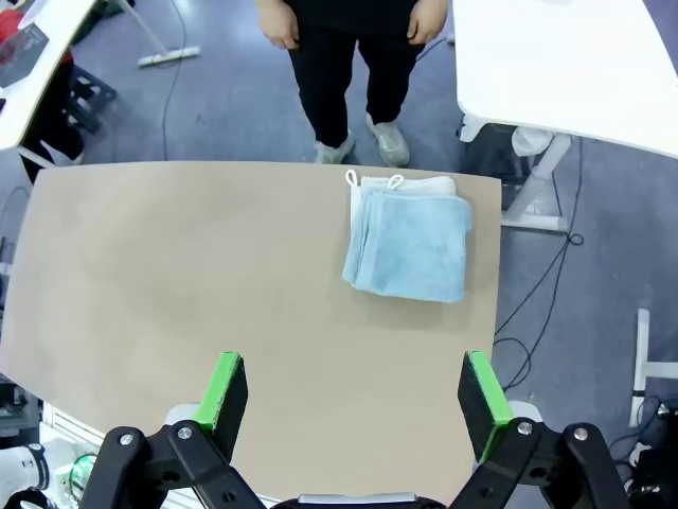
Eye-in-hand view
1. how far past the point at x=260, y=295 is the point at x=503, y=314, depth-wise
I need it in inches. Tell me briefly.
Roughly 30.0 inches.
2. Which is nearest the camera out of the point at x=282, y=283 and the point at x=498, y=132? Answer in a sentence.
The point at x=282, y=283 is the nearer one.
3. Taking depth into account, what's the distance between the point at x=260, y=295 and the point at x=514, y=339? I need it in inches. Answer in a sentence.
I get 44.3 inches.
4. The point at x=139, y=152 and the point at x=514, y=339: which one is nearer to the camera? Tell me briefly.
The point at x=514, y=339.
